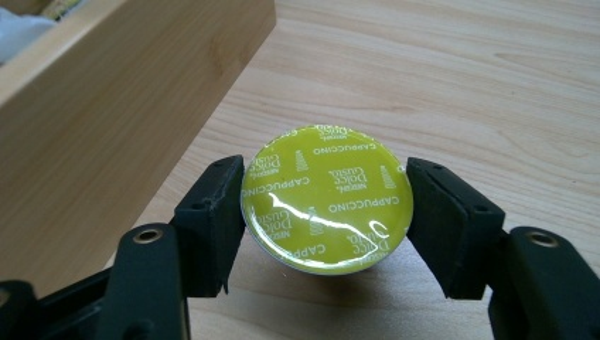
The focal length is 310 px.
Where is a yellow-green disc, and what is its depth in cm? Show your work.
Position in the image: (327, 194)
Edges: (252, 162), (403, 237)
Size in the image = √((403 - 252)² + (237 - 162)²) = 169 px
Physical size ≈ 4.8 cm
Depth = focal length × physical size / size in the image = 310 × 4.8 / 169 = 8.8 cm
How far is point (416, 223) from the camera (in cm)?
8.9
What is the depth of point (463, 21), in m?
0.209
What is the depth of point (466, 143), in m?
0.156
